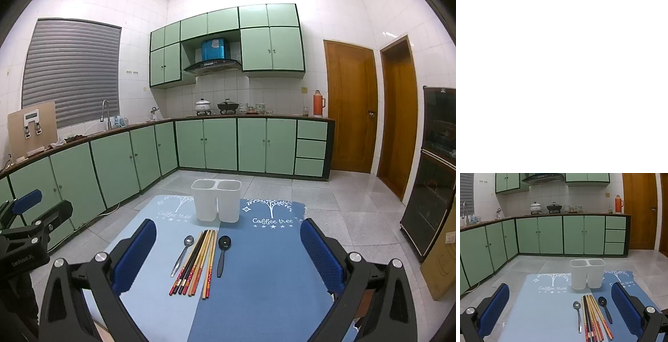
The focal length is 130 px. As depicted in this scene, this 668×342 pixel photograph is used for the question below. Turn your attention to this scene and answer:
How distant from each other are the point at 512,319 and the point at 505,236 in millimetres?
1876

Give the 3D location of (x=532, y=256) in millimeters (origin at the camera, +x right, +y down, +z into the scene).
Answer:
(-619, -20, 2448)

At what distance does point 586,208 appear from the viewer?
246.8 centimetres

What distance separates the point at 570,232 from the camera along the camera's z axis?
2.178 m

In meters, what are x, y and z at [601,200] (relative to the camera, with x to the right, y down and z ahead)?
(0.797, -1.157, 2.357)

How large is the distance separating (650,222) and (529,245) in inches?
107.24

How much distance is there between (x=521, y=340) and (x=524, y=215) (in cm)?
229.0

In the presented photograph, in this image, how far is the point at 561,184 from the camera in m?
2.354

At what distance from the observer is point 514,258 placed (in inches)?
92.26

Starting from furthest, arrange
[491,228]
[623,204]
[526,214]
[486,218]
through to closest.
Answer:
[526,214] → [623,204] → [486,218] → [491,228]

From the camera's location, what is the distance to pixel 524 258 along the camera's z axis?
2332 mm

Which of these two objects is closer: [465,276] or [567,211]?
[465,276]

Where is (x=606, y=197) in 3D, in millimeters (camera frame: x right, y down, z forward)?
(895, -1220, 2316)

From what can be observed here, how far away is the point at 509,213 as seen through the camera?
2.750 meters

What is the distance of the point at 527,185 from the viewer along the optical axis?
231.1 cm

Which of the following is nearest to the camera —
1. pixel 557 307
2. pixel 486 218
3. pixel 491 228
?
pixel 557 307

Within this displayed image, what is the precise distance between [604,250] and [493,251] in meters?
1.859

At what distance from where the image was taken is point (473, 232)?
1.257 meters

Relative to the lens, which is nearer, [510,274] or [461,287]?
[461,287]

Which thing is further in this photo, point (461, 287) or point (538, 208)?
point (538, 208)

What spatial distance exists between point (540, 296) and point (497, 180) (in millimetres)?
2728

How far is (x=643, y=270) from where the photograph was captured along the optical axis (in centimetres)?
167.9

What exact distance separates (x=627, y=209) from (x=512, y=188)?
8.034 ft
